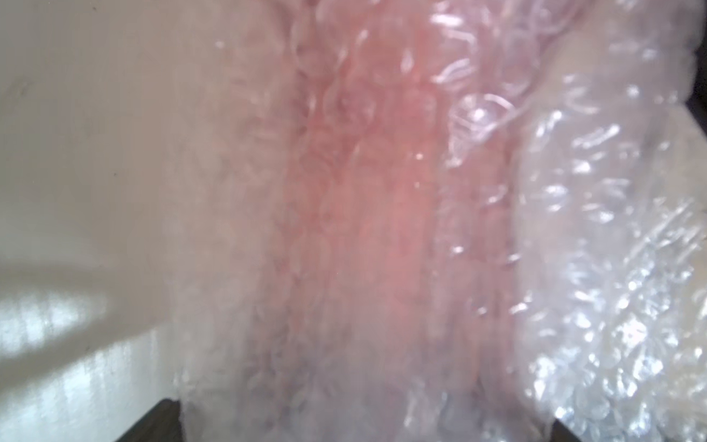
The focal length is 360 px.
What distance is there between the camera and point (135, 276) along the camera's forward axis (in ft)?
0.35

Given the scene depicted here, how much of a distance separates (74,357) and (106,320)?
0.038 ft

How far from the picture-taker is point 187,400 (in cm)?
11.2

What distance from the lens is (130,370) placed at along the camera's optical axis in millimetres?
113

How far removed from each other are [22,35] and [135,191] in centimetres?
4.0

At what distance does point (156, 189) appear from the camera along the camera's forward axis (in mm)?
105

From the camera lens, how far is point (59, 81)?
84 mm

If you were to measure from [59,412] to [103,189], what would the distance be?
6.1 cm

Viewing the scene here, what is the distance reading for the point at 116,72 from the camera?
0.298ft

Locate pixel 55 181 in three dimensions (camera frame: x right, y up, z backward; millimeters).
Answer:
(-74, 9, -88)

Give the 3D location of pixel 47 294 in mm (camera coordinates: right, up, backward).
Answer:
(-80, -18, -93)

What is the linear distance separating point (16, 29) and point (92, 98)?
1.8 centimetres

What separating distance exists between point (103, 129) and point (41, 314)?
1.90 inches

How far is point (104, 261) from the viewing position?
10.0cm

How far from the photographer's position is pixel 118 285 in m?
0.10

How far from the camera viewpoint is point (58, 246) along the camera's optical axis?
92 mm

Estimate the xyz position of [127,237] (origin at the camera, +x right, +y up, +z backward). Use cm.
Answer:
(-6.5, -0.4, -10.3)
